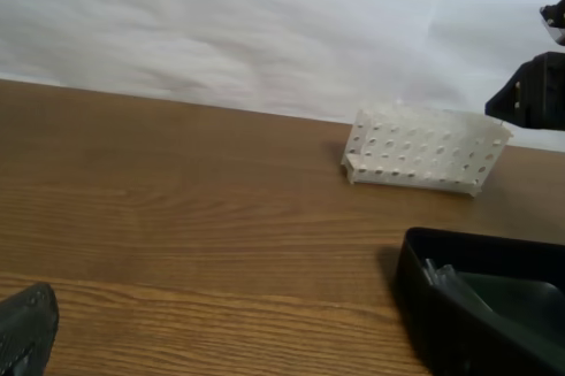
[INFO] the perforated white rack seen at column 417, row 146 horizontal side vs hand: right
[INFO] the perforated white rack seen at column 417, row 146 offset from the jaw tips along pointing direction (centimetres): 36.9
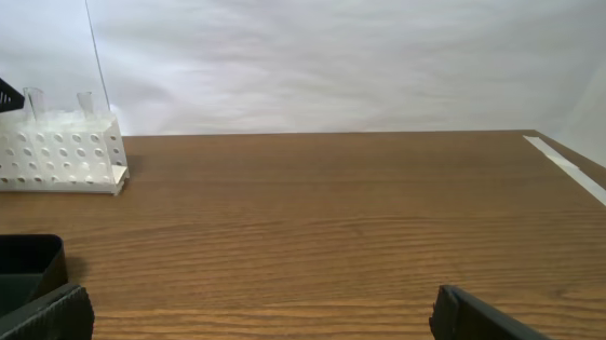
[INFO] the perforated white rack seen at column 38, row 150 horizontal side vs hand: left
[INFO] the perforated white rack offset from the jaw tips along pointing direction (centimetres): 33.1
